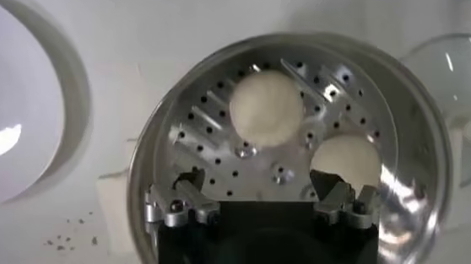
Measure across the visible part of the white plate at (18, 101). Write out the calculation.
Actual size: about 25.3 cm
Edge pixels: (18, 21), (18, 194)
Size in pixels = 194 - 21 = 173 px
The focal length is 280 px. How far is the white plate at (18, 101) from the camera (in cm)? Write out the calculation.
Distance = focal length * actual size / size in pixels = 280 * 25.3 / 173 = 40.9 cm
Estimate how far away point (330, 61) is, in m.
0.29
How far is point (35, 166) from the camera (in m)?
0.41
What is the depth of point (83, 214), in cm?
45.9
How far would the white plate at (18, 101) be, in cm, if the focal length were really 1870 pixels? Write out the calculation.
Distance = focal length * actual size / size in pixels = 1870 * 25.3 / 173 = 273.5 cm
